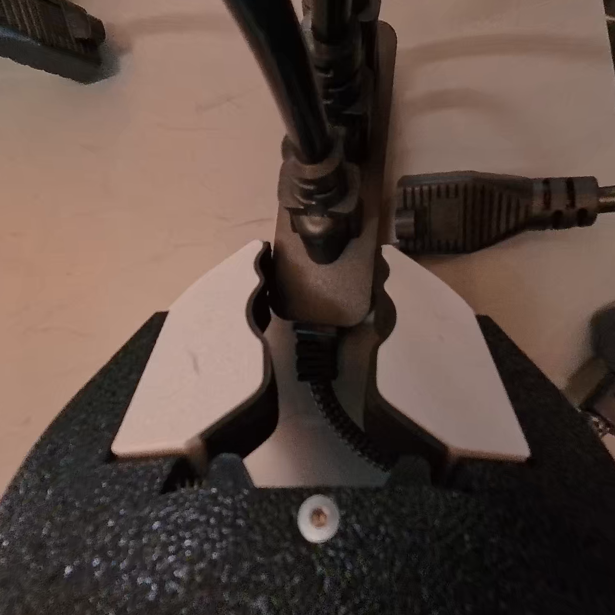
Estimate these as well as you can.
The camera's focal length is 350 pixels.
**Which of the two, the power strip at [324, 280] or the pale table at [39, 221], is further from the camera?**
The pale table

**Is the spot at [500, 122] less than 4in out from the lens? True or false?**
False

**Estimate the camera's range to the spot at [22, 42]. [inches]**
5.3in

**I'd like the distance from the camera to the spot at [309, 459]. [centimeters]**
15.3cm

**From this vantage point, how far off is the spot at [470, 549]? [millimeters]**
48mm

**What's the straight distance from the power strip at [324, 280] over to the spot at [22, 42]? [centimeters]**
15.2cm

